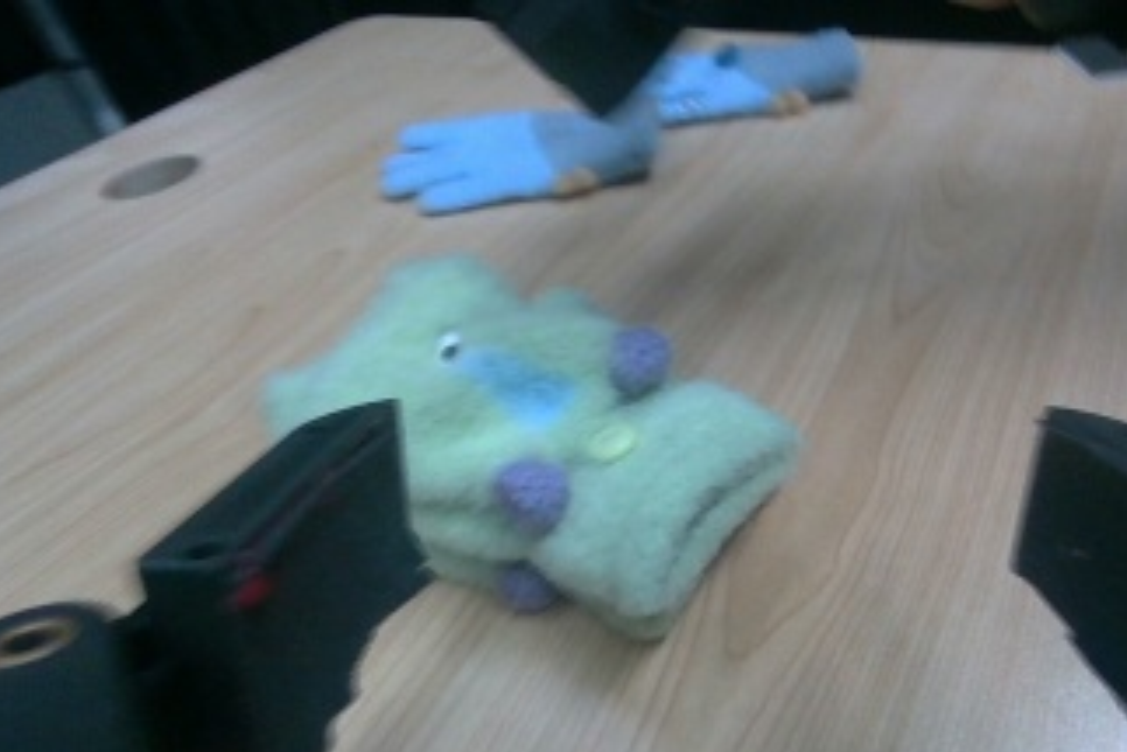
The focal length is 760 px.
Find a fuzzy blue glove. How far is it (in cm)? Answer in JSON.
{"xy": [761, 78], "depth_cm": 36.7}
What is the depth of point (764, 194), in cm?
31.0
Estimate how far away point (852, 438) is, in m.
0.207
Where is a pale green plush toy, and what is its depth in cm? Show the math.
Location: (596, 466)
Opposite edges: (361, 322), (708, 566)
Size in the image = √((708 - 361)² + (566 - 322)²) = 424 px
Real size ≈ 10.1 cm
Distance from the camera = focal length · real size / size in the image = 760 · 10.1 / 424 = 18.1 cm
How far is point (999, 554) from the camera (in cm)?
17.6
